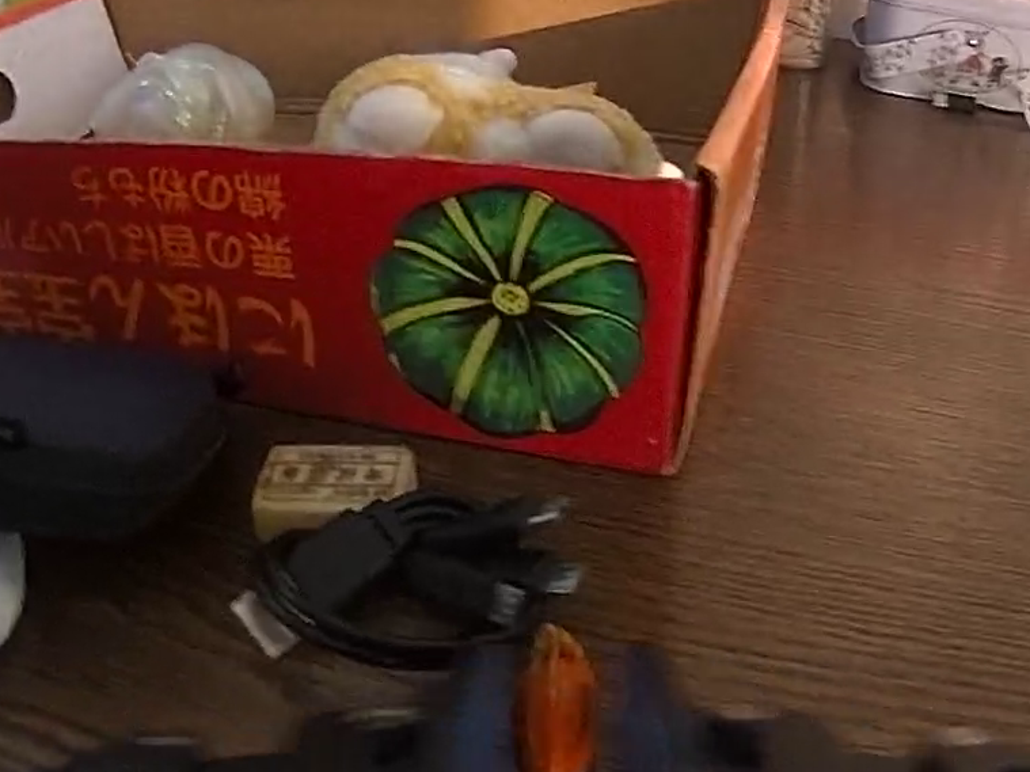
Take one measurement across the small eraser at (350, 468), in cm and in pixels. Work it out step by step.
Real size ≈ 3.5 cm
Edges: (251, 499), (412, 450)
Size in pixels = √((412 - 251)² + (499 - 450)²) = 168 px
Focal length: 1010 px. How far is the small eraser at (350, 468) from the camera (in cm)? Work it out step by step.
Depth = focal length · real size / size in pixels = 1010 · 3.5 / 168 = 21.0 cm
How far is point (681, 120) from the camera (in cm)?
40.0
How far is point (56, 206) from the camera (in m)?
0.22
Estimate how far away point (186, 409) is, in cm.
19.0
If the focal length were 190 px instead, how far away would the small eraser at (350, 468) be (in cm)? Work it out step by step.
Depth = focal length · real size / size in pixels = 190 · 3.5 / 168 = 4.0 cm
